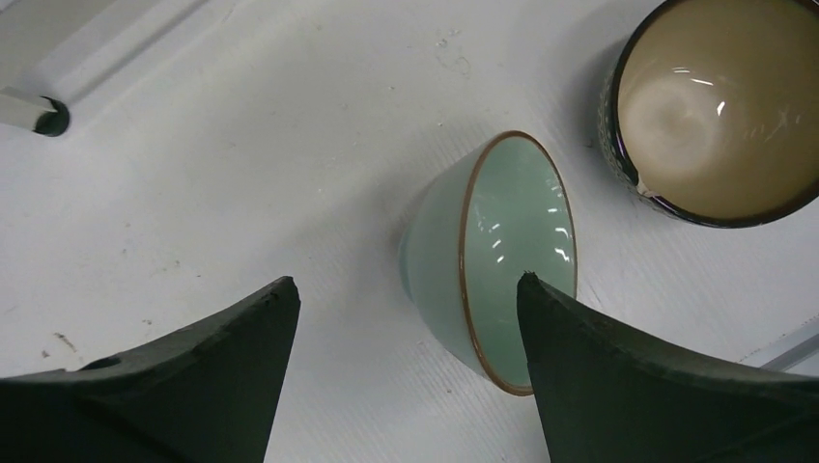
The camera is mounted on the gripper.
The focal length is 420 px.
Give the distance from the end effector fingertips to the pale green bowl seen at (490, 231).
a. 3.4 inches b. 5.2 inches
Answer:
a
